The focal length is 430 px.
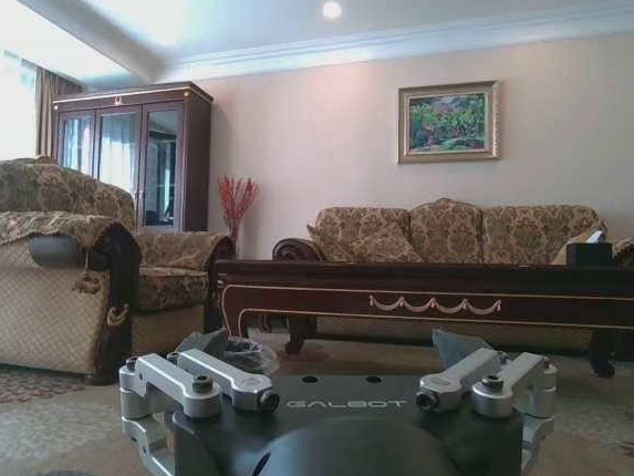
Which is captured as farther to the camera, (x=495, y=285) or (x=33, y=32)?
(x=33, y=32)

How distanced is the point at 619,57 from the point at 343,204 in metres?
2.330

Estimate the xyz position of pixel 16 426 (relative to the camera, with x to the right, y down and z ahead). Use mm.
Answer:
(-872, 547, 1223)

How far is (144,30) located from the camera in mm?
3683

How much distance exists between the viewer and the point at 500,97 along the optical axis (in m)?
3.413

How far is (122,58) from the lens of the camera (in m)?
3.892

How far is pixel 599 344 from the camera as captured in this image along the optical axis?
1.948 metres

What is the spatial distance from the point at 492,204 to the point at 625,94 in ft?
3.989

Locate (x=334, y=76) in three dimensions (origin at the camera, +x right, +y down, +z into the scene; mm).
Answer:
(155, -1415, 3787)

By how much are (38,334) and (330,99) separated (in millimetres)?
2912

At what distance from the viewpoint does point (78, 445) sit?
1.112 meters

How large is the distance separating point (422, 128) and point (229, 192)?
5.580ft

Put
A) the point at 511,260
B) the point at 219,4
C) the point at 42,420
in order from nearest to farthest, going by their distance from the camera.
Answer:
the point at 42,420 → the point at 511,260 → the point at 219,4

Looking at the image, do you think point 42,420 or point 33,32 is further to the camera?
point 33,32

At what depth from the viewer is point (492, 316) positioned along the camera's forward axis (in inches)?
57.13

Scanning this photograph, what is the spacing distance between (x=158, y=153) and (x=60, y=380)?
253.9 cm

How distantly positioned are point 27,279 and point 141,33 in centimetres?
280.0

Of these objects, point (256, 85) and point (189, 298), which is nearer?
point (189, 298)

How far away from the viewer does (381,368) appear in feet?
6.774

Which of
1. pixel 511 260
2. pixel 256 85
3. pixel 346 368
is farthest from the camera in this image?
pixel 256 85

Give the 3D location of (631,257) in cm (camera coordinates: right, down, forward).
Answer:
(167.7, 10.3, 230.6)

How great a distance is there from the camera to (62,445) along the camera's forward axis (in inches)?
43.67

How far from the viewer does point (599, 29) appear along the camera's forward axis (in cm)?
325.6
